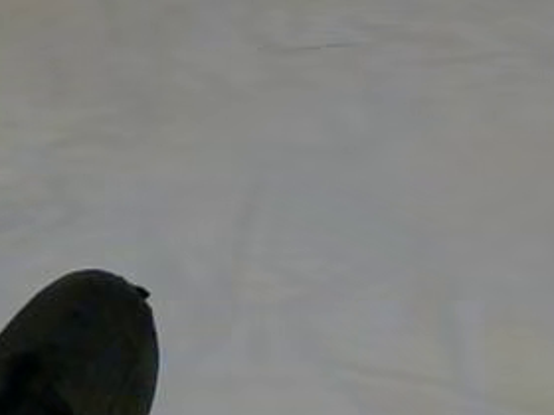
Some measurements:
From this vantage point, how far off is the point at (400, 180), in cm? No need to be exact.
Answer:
46 cm
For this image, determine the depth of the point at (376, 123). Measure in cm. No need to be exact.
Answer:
51 cm
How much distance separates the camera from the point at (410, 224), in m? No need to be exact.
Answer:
0.43 m
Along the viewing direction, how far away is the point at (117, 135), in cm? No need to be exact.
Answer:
55 cm
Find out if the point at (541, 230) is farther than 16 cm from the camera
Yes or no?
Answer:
Yes
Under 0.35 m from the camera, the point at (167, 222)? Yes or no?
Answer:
No
